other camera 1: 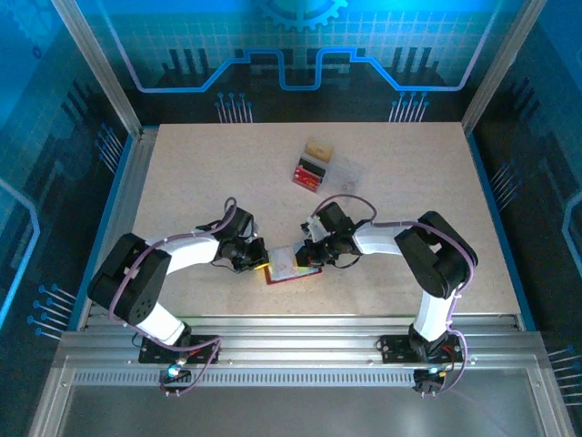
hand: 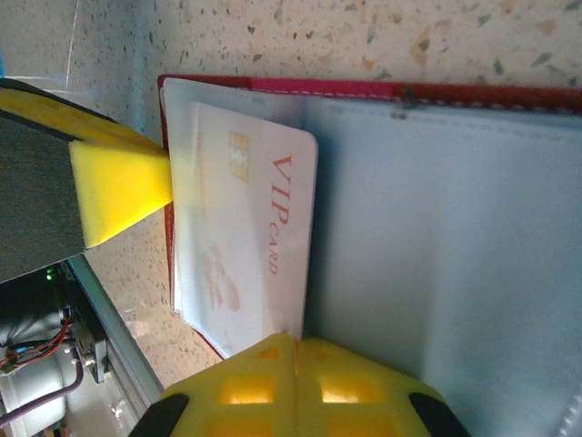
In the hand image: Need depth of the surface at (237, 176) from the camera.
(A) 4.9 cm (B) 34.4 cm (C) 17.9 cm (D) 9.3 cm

D

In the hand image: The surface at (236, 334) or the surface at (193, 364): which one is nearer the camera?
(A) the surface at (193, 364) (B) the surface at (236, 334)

B

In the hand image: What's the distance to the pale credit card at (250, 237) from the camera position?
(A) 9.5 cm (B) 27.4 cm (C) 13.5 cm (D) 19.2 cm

A

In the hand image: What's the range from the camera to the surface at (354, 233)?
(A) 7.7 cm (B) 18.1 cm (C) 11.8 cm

A

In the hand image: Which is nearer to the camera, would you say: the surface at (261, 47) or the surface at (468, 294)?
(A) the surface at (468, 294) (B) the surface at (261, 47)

A

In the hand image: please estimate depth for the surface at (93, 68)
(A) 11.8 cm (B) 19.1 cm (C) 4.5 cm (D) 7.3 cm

B

